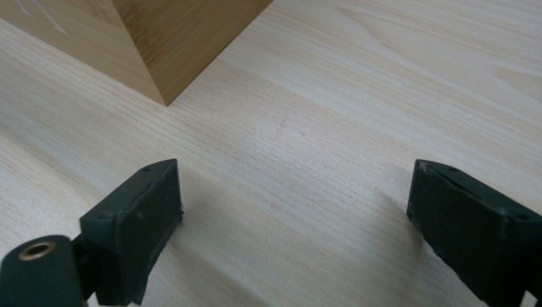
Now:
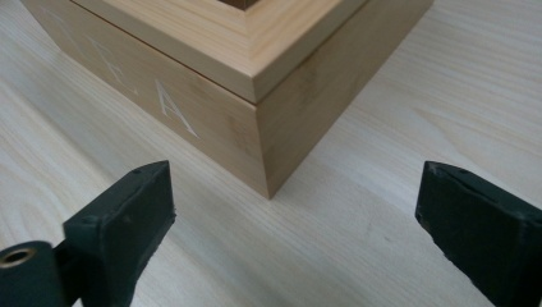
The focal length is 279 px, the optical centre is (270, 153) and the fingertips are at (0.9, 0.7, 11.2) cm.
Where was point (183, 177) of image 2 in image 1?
[61, 91]
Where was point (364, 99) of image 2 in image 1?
[283, 3]
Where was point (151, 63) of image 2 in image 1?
out of view
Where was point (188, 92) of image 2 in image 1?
out of view
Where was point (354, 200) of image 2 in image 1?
[267, 98]
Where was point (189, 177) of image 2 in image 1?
[69, 91]
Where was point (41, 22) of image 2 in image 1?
out of view
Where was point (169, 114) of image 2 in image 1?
[30, 11]
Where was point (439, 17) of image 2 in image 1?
out of view
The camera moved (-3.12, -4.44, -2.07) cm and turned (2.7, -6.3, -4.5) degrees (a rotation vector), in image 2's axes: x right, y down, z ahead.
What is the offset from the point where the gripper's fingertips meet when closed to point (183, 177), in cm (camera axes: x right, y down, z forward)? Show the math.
Same point in image 1: (61, 91)
Lens distortion: small
Corrected for the turn = (61, 91) rotated by (-2.7, 6.3, 4.5) degrees = (112, 95)
Disparity in y = 95 - 177 = -82 px
Pixels from centre = 95 - 153 = -58 px
Depth = (focal length * move down - pixels from centre * move ahead) / disparity = (279 * (-4.44) - (-58) * (-2.07)) / (-82) = (-1238.76 - 120.06) / (-82) = -1358.82 / (-82) = 16.6 cm
Right of the camera = (x - centre x) * depth / focal length = (183 - 270) * 16.6 / 279 = -5.2 cm
Down from the camera = (y - centre y) * depth / focal length = (177 - 153) * 16.6 / 279 = 1.4 cm
Offset = (right, down, depth) - fingertips = (-5.2, 1.4, 16.6) - (0.9, 0.7, 11.2) = (-6.1, 0.7, 5.4) cm
Would the fingertips close on that exact spot? no
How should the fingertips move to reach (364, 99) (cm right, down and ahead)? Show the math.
Same point in image 1: (283, 3)
Lens distortion: small
Corrected for the turn = (283, 3) rotated by (-2.7, 6.3, 4.5) degrees = (324, 20)
Disparity in y = 20 - 99 = -79 px
Pixels from centre = 20 - 153 = -133 px
Depth = (focal length * move down - pixels from centre * move ahead) / disparity = (279 * (-4.44) - (-133) * (-2.07)) / (-79) = (-1238.76 - 275.31) / (-79) = -1514.07 / (-79) = 19.2 cm
Right of the camera = (x - centre x) * depth / focal length = (364 - 270) * 19.2 / 279 = 6.5 cm
Down from the camera = (y - centre y) * depth / focal length = (99 - 153) * 19.2 / 279 = -3.7 cm
Offset = (right, down, depth) - fingertips = (6.5, -3.7, 19.2) - (0.9, 0.7, 11.2) = (5.6, -4.4, 8.0) cm
Would the fingertips close on that exact spot? no
